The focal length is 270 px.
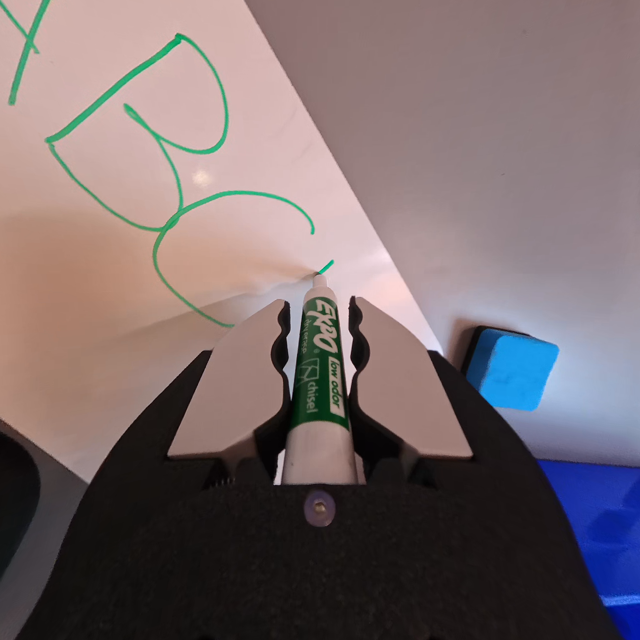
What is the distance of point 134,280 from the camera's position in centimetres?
14.3

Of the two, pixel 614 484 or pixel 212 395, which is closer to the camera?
pixel 212 395

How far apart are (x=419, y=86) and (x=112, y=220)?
176mm

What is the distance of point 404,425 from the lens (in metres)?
0.068

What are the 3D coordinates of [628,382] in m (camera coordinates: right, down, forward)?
(0.259, 0.053, 0.226)

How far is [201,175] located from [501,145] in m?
0.174

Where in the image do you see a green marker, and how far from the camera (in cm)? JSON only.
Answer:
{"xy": [320, 374], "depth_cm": 8.2}

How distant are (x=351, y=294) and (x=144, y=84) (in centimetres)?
14.4

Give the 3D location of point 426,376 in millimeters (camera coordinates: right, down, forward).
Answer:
(33, 17, 83)

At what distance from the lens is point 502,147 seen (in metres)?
0.162

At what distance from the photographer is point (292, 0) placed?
128 mm

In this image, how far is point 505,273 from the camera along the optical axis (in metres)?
0.182

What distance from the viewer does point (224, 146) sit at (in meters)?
0.136

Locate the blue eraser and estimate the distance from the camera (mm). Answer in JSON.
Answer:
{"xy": [510, 369], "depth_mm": 176}

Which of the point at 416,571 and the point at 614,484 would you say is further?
the point at 614,484

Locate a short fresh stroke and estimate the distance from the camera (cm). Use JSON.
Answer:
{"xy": [326, 268], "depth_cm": 15.9}

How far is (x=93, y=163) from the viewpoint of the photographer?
0.128m

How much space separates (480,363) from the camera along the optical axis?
178mm

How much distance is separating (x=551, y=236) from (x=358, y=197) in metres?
0.138

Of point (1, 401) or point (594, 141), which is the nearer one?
point (1, 401)
